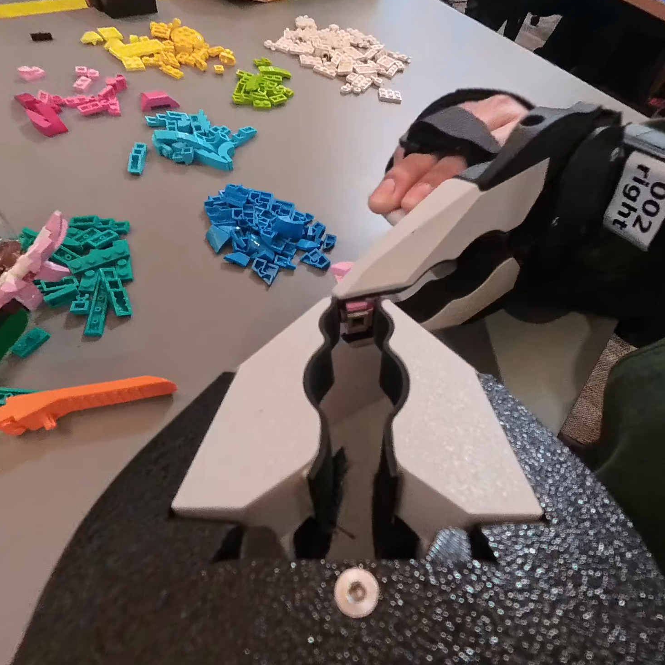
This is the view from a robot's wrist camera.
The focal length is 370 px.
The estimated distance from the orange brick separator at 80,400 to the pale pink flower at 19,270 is 0.061 metres.
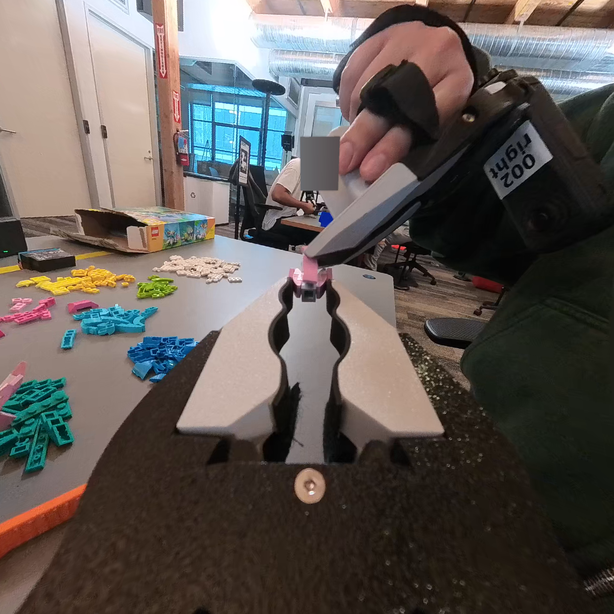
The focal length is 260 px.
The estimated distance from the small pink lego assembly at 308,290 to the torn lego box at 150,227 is 0.553 metres.
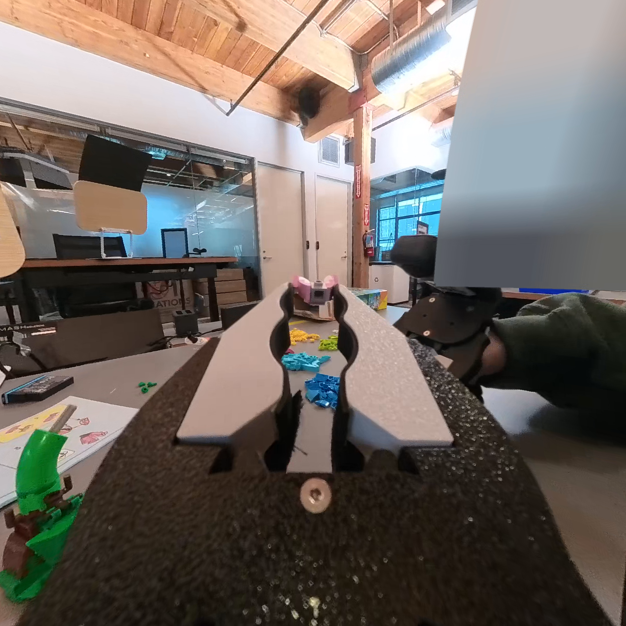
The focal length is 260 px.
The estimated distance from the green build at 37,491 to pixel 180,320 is 0.490 metres.
